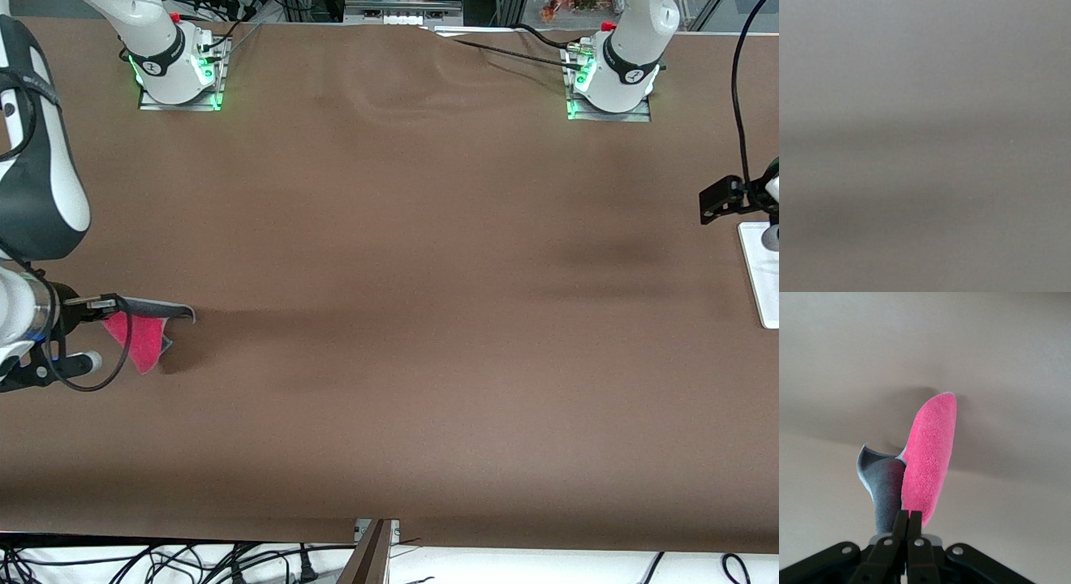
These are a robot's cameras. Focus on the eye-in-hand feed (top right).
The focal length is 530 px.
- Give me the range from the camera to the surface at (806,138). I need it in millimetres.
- roughly 521 mm
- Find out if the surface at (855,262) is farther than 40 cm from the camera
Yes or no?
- yes
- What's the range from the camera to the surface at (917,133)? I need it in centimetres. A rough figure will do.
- roughly 53 cm
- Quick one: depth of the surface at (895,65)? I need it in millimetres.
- roughly 515 mm
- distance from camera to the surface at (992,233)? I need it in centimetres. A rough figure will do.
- roughly 57 cm
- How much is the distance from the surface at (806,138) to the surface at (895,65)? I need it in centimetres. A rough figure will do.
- roughly 12 cm
